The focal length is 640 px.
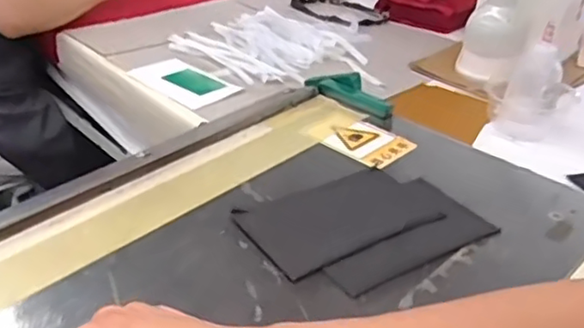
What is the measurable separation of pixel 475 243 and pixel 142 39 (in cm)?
76.8

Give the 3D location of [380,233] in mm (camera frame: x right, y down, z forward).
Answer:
(63, 50, 464)

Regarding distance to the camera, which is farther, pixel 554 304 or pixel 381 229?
pixel 381 229

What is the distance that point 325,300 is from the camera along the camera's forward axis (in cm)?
40.0

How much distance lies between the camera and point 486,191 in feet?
1.753

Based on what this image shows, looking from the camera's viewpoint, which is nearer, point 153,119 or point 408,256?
point 408,256

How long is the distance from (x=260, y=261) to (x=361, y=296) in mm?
69

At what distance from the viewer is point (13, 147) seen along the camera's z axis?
3.734 feet

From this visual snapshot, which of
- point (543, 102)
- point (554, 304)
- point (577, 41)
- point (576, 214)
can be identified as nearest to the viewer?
point (554, 304)

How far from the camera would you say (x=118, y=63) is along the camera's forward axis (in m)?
0.999

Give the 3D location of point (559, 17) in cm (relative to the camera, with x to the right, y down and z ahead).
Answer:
(46.7, -25.6, 119.6)

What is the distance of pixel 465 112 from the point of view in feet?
3.204

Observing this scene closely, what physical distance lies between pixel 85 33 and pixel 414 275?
2.663ft

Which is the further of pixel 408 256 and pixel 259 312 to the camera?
pixel 408 256

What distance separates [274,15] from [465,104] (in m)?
0.417

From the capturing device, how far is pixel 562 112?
899 mm

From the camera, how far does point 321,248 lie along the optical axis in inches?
17.58

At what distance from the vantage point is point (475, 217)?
485mm

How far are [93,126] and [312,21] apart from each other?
0.447 meters

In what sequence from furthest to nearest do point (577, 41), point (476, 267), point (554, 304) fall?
point (577, 41) > point (476, 267) > point (554, 304)

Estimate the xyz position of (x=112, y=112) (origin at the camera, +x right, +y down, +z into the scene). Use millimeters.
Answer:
(-300, -86, 1054)

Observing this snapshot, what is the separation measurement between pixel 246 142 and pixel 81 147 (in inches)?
30.32

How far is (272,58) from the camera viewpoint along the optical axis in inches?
41.01
